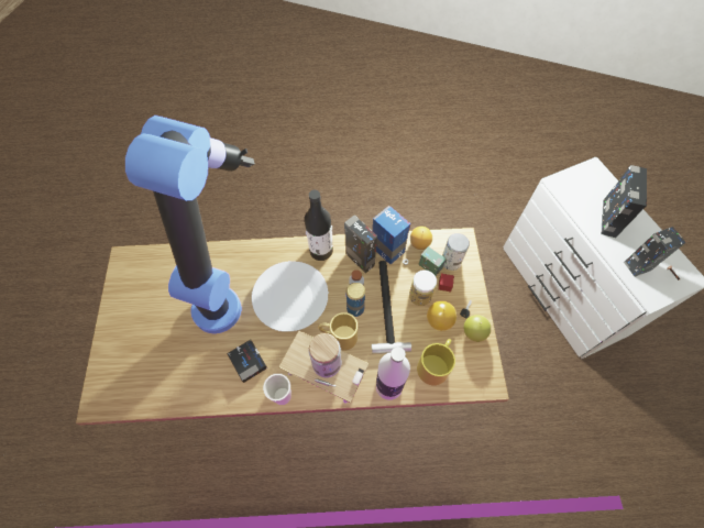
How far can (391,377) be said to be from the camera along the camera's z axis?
3.653 ft

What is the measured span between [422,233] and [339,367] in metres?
0.495

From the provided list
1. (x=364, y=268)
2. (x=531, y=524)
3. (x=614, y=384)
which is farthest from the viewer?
(x=614, y=384)

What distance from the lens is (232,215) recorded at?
8.345ft

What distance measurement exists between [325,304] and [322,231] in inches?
8.58

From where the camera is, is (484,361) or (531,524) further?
(531,524)

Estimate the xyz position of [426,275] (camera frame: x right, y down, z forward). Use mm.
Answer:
(209, 33, 1341)

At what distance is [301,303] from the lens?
4.652 feet

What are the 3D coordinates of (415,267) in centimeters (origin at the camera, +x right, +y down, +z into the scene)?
(19.6, 1.2, 147.6)

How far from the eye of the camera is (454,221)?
2520 mm

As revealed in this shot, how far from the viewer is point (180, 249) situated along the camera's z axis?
107.8 cm

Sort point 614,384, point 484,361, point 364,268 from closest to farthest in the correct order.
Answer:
point 484,361 → point 364,268 → point 614,384

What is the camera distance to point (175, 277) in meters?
1.199

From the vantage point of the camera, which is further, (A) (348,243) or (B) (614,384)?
(B) (614,384)

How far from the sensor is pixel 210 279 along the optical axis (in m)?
1.193

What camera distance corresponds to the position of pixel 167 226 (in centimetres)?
102.9

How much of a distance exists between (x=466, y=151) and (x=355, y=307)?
173.5cm

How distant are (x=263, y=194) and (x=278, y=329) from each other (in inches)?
55.24

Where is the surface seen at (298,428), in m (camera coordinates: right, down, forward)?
(-0.231, 0.709, 2.034)

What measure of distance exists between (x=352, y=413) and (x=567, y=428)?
91.8cm

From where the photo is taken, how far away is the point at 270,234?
248.5cm

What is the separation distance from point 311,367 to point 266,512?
979 millimetres
